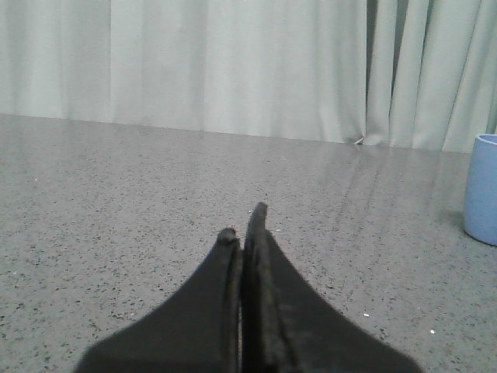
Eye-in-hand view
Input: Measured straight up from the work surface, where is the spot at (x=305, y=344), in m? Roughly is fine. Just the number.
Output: 0.13
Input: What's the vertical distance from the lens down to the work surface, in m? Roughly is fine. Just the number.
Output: 0.17
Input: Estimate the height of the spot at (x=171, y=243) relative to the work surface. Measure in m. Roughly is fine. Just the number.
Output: 0.00
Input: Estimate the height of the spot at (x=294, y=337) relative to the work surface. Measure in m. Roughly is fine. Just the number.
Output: 0.12
